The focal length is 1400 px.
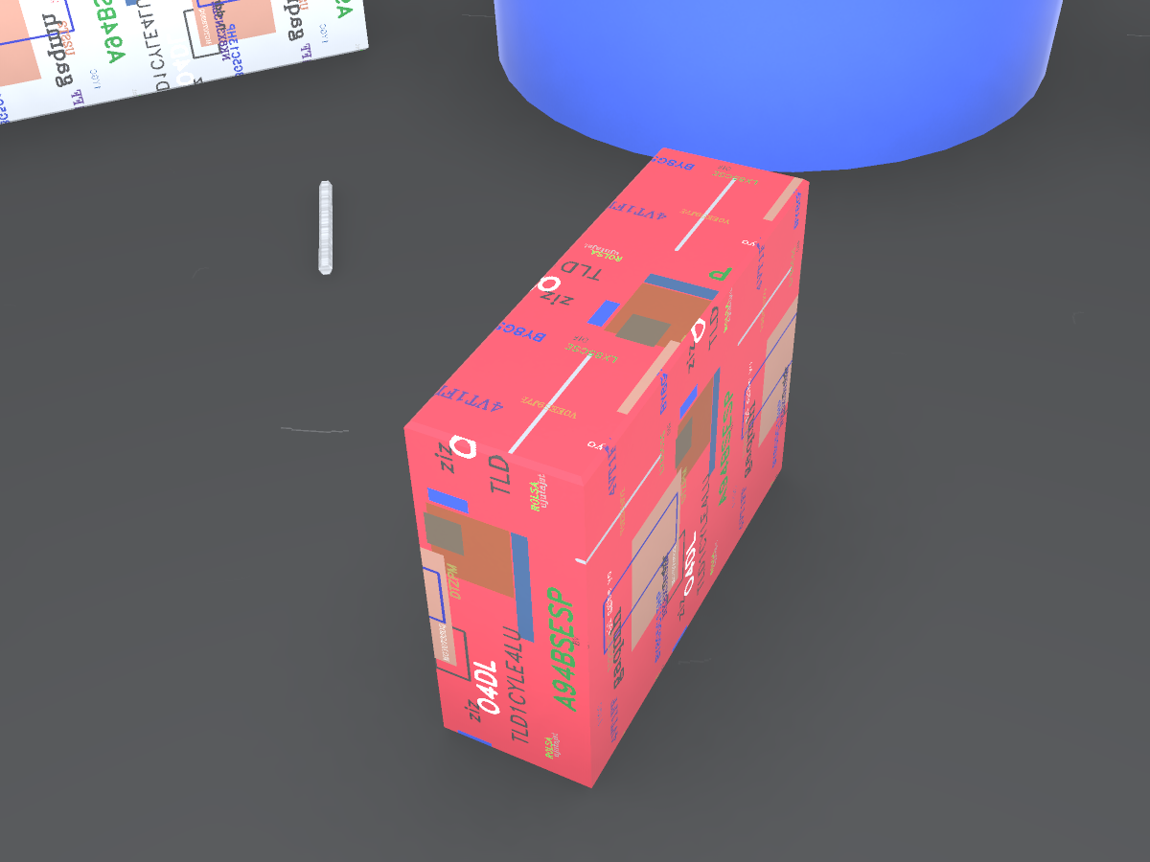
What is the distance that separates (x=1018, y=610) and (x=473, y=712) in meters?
0.10

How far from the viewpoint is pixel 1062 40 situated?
1.379 feet

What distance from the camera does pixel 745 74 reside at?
0.35m

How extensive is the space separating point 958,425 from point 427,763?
13.1cm

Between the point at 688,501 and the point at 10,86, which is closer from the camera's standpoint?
the point at 688,501

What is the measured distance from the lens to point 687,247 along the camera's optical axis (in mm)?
218

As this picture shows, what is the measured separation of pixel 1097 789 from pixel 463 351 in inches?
6.22

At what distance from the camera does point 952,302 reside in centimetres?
31.9

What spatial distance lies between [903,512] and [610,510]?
3.77 inches

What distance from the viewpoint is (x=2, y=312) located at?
1.065ft

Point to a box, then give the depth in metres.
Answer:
(607, 458), 0.183 metres

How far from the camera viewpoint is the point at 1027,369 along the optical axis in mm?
300

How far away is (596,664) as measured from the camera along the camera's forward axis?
0.20 metres

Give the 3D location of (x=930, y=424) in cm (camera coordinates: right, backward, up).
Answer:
(7.3, -28.6, 0.1)

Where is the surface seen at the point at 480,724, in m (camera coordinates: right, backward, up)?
(-0.015, -0.224, -0.047)

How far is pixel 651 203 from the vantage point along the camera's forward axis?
0.750ft

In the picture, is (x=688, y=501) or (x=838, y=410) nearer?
(x=688, y=501)

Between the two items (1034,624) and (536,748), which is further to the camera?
(1034,624)
